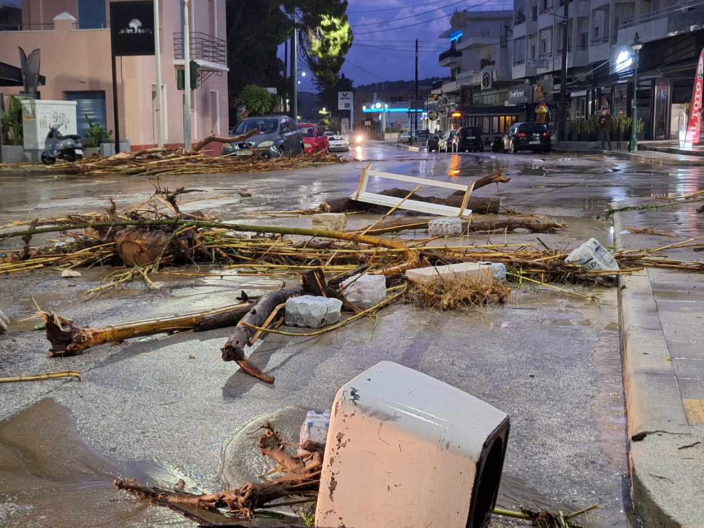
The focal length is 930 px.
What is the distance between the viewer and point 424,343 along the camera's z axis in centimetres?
562

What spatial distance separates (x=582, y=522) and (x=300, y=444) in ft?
3.37

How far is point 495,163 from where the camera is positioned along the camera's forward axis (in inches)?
1249

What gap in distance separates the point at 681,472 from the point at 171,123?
133ft

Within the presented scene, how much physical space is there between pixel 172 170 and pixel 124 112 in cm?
1373

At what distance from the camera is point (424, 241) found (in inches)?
332

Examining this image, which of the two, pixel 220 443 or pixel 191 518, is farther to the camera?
pixel 220 443

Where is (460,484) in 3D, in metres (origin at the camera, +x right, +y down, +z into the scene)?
(0.30, 0.62, 2.65)

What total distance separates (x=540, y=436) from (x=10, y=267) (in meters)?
5.50

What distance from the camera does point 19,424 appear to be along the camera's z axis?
13.5ft

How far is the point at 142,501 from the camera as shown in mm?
3297

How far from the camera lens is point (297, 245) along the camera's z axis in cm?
864

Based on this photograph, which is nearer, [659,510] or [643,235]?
[659,510]

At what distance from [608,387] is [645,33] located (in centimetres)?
5067

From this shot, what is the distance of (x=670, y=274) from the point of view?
7.32 metres

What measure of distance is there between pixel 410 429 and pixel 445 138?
5057 cm

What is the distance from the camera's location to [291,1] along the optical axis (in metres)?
54.0

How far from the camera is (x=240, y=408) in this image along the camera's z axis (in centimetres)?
440

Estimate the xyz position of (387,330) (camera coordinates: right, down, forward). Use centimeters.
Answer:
(22, 42, 597)

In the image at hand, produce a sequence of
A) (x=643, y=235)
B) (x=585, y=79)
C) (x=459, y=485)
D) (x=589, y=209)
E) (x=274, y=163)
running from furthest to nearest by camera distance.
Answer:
(x=585, y=79)
(x=274, y=163)
(x=589, y=209)
(x=643, y=235)
(x=459, y=485)

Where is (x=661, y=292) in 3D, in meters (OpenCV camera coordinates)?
(2.12, 0.19, 6.60)

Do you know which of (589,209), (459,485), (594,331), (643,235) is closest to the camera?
(459,485)

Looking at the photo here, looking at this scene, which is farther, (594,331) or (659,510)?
(594,331)
